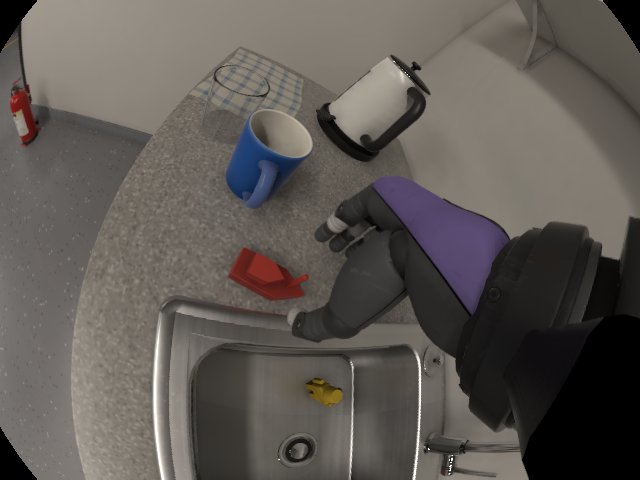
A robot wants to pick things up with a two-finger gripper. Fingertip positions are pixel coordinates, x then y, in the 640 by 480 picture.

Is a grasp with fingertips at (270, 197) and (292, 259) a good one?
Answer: No

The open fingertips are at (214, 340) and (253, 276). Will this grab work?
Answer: No

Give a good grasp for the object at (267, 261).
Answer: [[238, 290], [304, 271]]

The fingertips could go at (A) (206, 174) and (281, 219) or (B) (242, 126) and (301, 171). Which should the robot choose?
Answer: B

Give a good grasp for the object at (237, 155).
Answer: [[236, 130], [293, 180]]

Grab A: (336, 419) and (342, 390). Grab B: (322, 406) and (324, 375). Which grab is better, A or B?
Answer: B

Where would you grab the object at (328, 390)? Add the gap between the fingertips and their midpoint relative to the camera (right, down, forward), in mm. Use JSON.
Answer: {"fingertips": [[318, 406], [328, 375]], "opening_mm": 64, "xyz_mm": [7, 274, 341]}

